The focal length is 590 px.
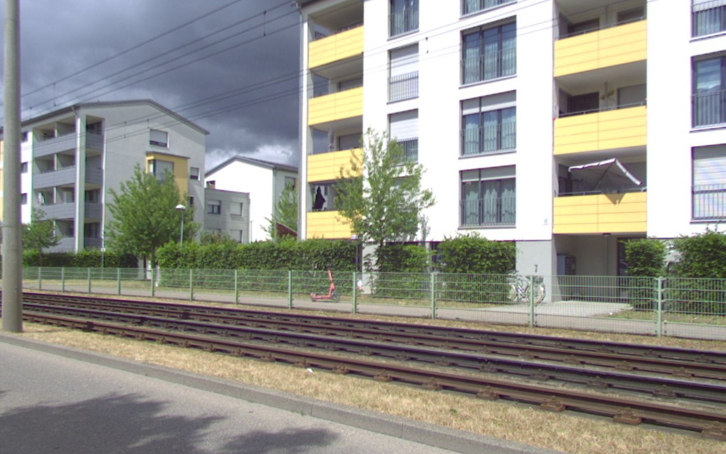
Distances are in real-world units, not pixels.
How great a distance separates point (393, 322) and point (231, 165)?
50.6 m

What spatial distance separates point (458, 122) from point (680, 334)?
13083 mm

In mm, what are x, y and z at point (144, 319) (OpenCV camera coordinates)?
(-6438, 2641, 17075)

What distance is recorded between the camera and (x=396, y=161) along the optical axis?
2353 cm

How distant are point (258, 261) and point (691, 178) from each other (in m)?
16.8

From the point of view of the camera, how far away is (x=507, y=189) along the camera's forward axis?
74.0 ft

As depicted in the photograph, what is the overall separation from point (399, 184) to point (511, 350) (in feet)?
42.0

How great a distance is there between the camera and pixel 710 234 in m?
15.7

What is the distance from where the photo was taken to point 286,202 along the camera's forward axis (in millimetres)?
60067

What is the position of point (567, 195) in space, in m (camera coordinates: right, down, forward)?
(7.82, -1.17, 22.87)

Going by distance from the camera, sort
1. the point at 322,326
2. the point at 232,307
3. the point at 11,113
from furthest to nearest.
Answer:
the point at 232,307 → the point at 322,326 → the point at 11,113

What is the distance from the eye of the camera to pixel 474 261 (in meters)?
19.3

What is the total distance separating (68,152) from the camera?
1868 inches

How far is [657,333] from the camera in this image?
12829 millimetres

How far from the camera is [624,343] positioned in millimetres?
11400

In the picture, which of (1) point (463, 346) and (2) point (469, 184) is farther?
(2) point (469, 184)

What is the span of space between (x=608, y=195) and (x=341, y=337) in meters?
13.1

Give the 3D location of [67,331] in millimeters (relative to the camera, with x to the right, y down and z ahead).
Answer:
(-6806, 2351, 13274)

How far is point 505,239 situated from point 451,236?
2.32 metres

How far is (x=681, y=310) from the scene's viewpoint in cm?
1614

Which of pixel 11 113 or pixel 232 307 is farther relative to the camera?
pixel 232 307

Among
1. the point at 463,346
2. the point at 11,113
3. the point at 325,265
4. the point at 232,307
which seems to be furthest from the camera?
the point at 325,265

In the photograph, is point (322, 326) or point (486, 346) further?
point (322, 326)
